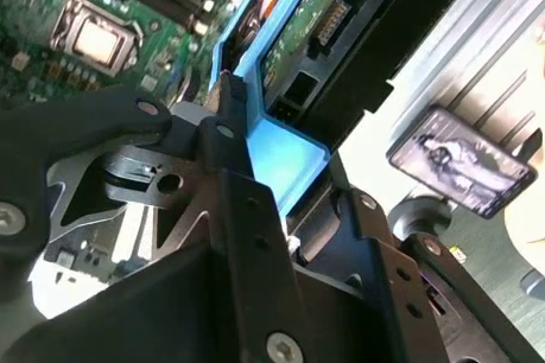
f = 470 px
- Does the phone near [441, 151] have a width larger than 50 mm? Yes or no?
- Yes.
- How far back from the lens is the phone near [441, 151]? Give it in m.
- Its depth is about 0.488 m.
